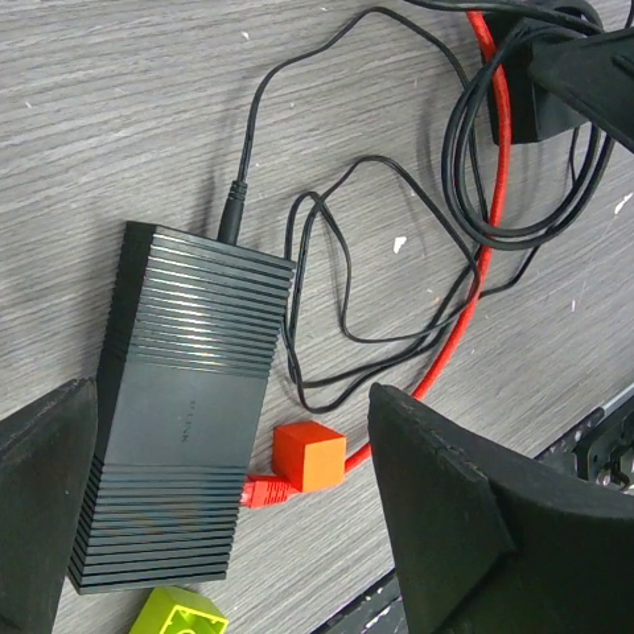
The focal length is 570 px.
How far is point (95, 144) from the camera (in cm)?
21.2
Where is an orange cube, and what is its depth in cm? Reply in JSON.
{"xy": [307, 456], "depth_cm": 25.9}
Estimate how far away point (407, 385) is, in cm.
32.4
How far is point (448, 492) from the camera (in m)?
0.09
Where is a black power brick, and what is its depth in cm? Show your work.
Position in the image: (182, 411)
Opposite edges: (145, 587), (211, 240)
Span in the image = √((211 − 145)² + (587 − 240)²) = 353 px
Real span ≈ 13.7 cm
Depth = focal length × real span / span in the image = 570 × 13.7 / 353 = 22.1 cm
